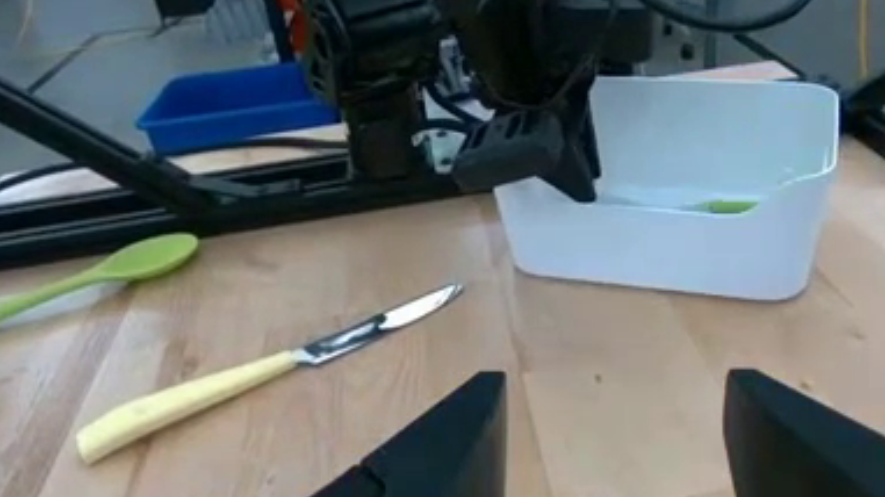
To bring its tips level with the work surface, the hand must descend 18.1 centimeters.
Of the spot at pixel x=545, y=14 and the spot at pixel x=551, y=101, the spot at pixel x=545, y=14 is higher.
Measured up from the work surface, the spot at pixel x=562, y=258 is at 2.1 centimeters.
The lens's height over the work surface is 25.6 centimeters.
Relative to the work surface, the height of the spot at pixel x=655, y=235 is 4.4 centimeters.
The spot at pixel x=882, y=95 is 3.4 centimeters above the work surface.
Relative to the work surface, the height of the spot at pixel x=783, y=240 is 4.4 centimeters.
